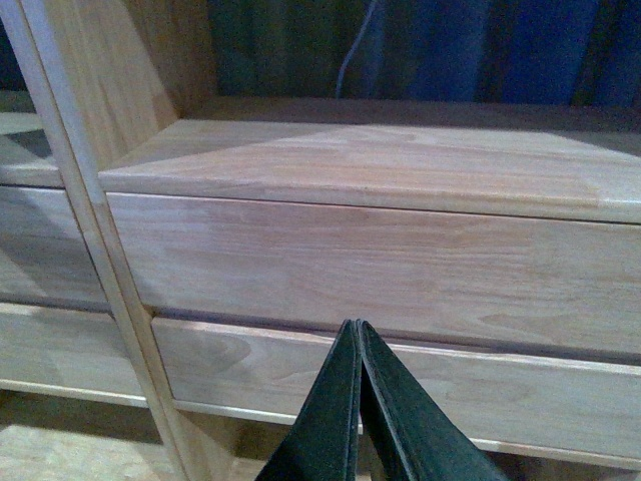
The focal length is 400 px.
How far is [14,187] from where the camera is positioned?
1.212ft

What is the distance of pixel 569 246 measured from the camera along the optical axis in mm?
315

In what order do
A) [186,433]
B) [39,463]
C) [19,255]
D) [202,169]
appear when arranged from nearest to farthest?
[202,169]
[19,255]
[186,433]
[39,463]

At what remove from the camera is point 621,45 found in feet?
1.85

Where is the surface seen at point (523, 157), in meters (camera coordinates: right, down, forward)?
(0.191, -0.083, 0.374)

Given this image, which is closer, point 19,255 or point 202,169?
point 202,169

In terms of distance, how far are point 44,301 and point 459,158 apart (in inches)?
19.12

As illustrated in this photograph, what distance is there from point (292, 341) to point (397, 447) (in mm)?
372

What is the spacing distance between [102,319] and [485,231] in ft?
1.38

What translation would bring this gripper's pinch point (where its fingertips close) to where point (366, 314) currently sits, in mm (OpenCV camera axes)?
(36, 44, 287)

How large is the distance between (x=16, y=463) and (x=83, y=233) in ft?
2.66

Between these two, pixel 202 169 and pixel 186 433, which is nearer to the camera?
pixel 202 169

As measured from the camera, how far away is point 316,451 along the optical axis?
0.198 feet

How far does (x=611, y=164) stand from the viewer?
35.8 cm

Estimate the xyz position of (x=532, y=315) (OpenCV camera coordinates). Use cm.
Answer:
(19.2, 6.3, 36.0)

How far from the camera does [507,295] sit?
351 millimetres

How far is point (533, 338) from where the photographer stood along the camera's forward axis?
375 mm

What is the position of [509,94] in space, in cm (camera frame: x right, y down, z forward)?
(29.9, -23.9, 62.7)

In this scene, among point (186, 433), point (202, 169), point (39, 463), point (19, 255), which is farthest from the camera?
point (39, 463)

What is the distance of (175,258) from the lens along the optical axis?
38.3 centimetres

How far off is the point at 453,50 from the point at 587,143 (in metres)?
0.28

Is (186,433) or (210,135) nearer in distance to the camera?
(210,135)

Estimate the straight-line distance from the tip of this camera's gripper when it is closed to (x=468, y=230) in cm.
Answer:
24.8

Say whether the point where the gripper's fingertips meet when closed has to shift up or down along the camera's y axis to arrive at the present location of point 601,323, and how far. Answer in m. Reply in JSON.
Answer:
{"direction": "down", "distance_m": 0.047}

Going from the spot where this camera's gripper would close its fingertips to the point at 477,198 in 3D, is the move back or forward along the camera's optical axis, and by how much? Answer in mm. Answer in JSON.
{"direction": "forward", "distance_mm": 205}

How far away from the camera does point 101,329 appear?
0.47 metres

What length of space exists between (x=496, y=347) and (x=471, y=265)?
0.376 feet
